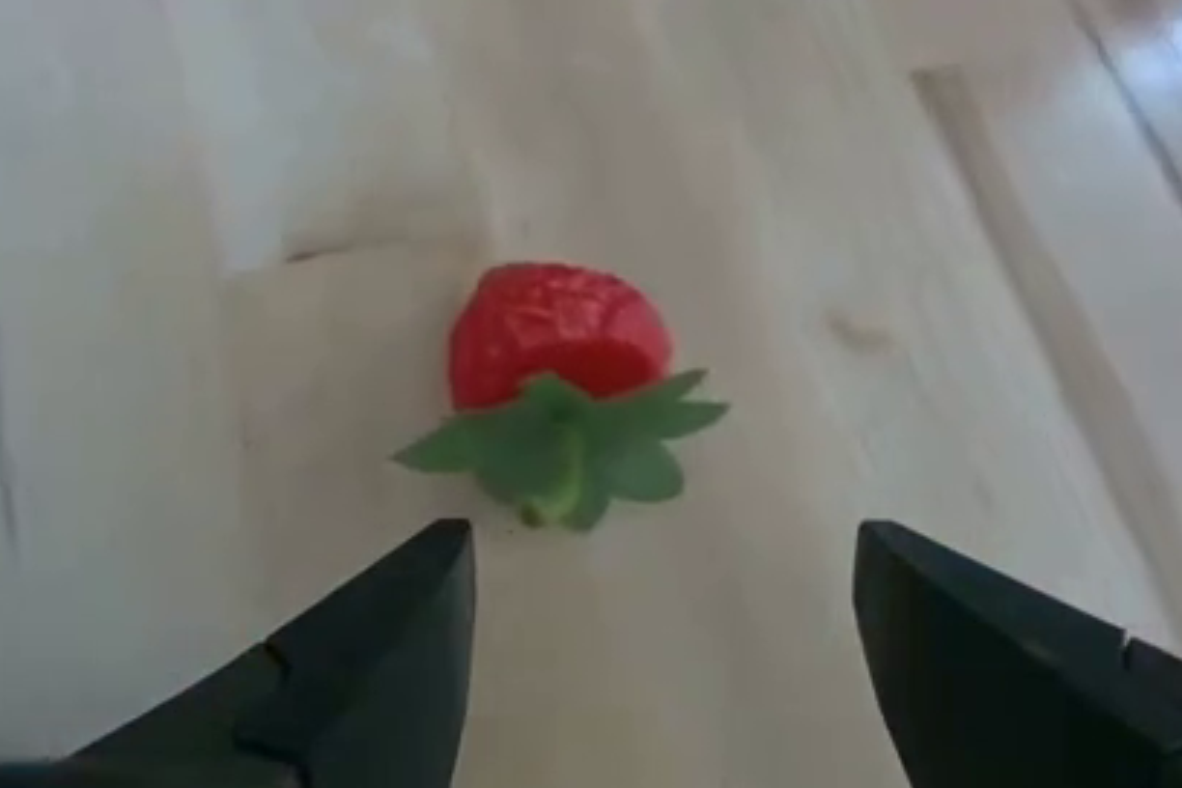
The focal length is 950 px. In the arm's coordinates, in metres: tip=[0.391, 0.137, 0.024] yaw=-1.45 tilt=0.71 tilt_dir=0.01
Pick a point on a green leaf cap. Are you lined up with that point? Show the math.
Green leaf cap: pixel (572, 441)
Spot straight below the gripper: (650, 606)
Offset right in the image ≈ -0.013 m
Offset up in the image ≈ 0.019 m
Image right, in the arm's axes = (cos(yaw), sin(yaw)) = (cos(-1.45), sin(-1.45)) = (0.121, -0.993)
Image up, in the arm's axes = (-sin(yaw), cos(yaw)) = (0.993, 0.121)
Move = offset right * image right + offset up * image up = -0.013 * (0.121, -0.993) + 0.019 * (0.993, 0.121) = (0.017, 0.015) m
New position = tip + move = (0.391, 0.137) + (0.017, 0.015) = (0.408, 0.152) m
Distance to move = sqrt(0.017^2 + 0.015^2) = 0.023 m
Lined up (within 0.02 m)? 0.023 >= 0.02, so no
